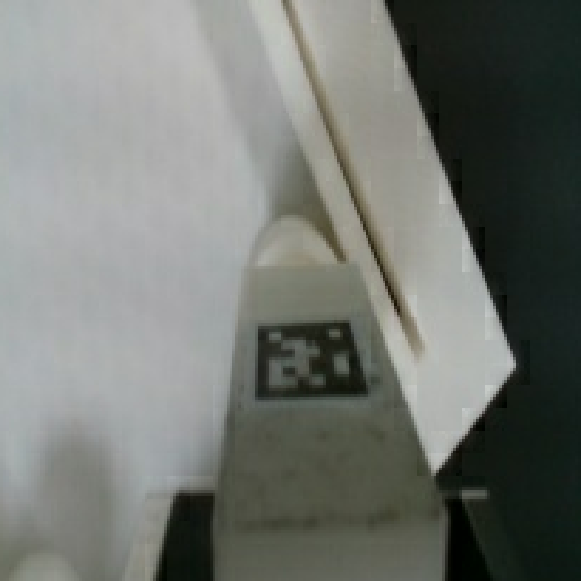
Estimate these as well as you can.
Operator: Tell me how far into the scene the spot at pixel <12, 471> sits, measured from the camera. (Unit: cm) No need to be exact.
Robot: 16
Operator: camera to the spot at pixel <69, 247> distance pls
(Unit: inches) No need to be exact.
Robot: 6
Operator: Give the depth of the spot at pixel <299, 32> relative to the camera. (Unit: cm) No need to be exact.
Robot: 12
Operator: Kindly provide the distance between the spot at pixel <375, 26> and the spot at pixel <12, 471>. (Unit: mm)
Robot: 150
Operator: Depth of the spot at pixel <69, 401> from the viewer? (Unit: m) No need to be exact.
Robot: 0.16
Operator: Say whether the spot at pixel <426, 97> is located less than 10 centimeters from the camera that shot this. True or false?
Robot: False.
